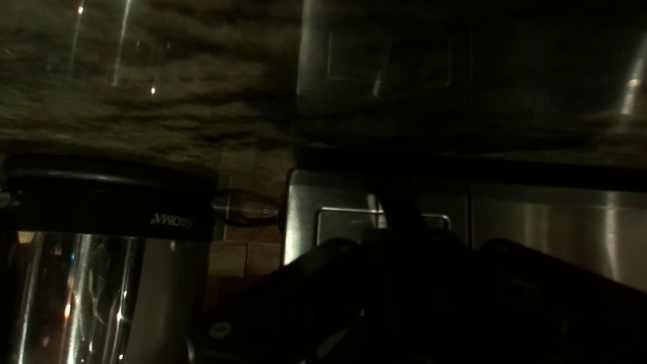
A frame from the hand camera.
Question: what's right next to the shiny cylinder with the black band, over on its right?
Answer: a boxy silver metal thing is to the right of it, with a bit of brownish tile showing between them.

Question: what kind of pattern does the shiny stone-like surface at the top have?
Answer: dark, streaky marbling

Question: How much is the distance from point (570, 81) to the outlined rectangular button near (341, 225), in centimeters? Reply in plain English.
Answer: roughly 10.7 cm

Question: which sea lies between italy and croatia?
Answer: the adriatic sea lies between italy and croatia.

Question: At what distance from the camera does the outlined rectangular button near (341, 225) appear, in centimeters? Reply in plain English.
Answer: Looks like 17.8 cm.

Question: Next: point (88, 158) or point (387, 50), which is closer to the camera? Reply in plain English.
Answer: Point (387, 50) is nearer the lens.

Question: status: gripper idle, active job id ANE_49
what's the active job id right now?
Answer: the active job id is ANE_49.

Question: what is distance between point (138, 241) and point (88, 158)
Answer in centimeters. Reply in plain English.
Answer: About 6.7 cm apart.

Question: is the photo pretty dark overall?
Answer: yes, most of the scene is in deep shadow.

